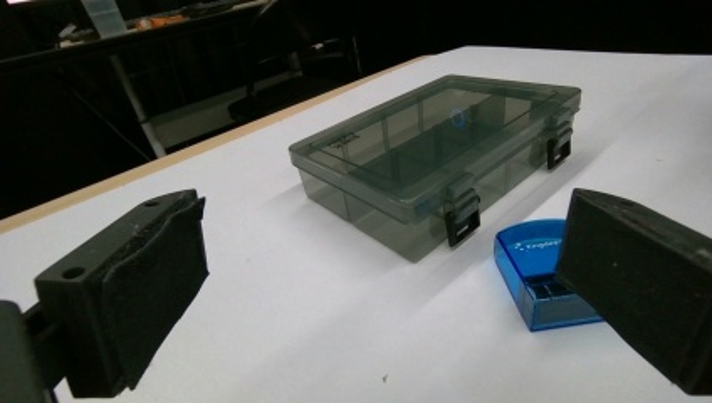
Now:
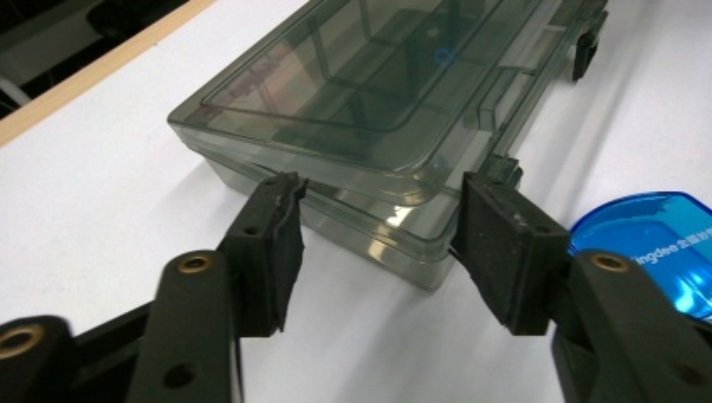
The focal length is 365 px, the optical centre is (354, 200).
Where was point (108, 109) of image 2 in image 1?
[243, 151]
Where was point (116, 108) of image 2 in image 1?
[248, 151]
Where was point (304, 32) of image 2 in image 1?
[377, 118]
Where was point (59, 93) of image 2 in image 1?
[211, 142]
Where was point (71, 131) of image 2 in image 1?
[218, 160]
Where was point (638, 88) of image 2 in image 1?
[593, 178]
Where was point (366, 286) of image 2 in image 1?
[377, 255]
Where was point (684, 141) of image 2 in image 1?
hidden
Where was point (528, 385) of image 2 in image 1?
[457, 311]
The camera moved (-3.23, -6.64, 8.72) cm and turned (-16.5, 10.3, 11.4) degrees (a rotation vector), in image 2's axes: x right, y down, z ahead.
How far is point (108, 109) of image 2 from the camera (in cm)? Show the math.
Same point in image 1: (243, 151)
Lens distortion: small
Corrected for the turn = (243, 151) rotated by (16.5, -10.3, -11.4) degrees = (133, 63)
Shift in y = 63 - 109 = -46 px
Pixels from centre = 63 - 200 = -137 px
Depth = (focal length * move down - pixels from centre * move ahead) / shift = (365 * (-6.64) - (-137) * 8.72) / (-46) = (-2423.6 - (-1194.64)) / (-46) = -1228.96 / (-46) = 26.7 cm
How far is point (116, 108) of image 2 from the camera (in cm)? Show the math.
Same point in image 1: (248, 151)
Lens distortion: small
Corrected for the turn = (248, 151) rotated by (16.5, -10.3, -11.4) degrees = (139, 62)
Shift in y = 62 - 108 = -46 px
Pixels from centre = 62 - 200 = -138 px
Depth = (focal length * move down - pixels from centre * move ahead) / shift = (365 * (-6.64) - (-138) * 8.72) / (-46) = (-2423.6 - (-1203.36)) / (-46) = -1220.24 / (-46) = 26.5 cm
